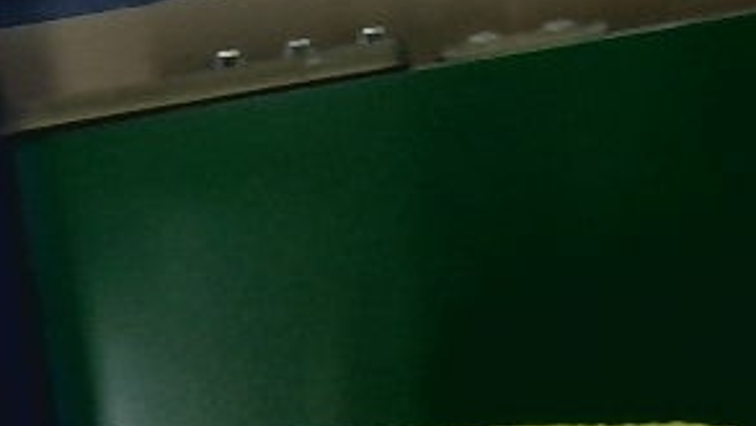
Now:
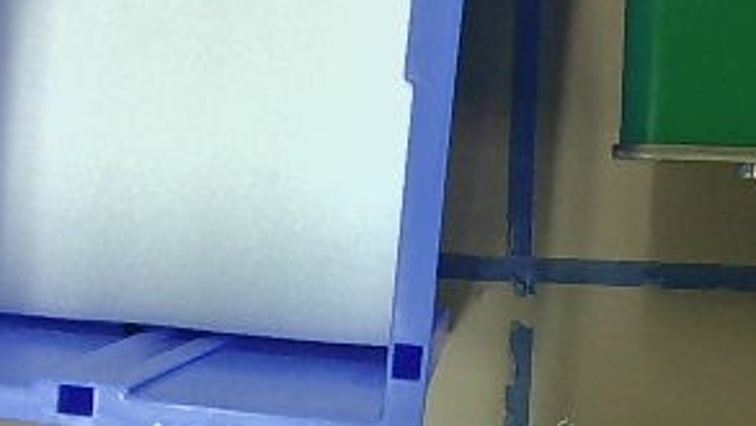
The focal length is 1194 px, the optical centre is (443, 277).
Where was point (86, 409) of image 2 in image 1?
out of view
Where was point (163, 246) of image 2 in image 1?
out of view
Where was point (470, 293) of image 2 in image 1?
out of view
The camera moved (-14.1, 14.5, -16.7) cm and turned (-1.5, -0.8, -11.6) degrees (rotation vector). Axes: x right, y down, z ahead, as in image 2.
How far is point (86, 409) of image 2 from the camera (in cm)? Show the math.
In image 1: out of view, so can't triangulate
Depth ≈ 34.4 cm
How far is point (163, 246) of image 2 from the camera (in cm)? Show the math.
In image 1: out of view, so can't triangulate
Depth ≈ 44.3 cm
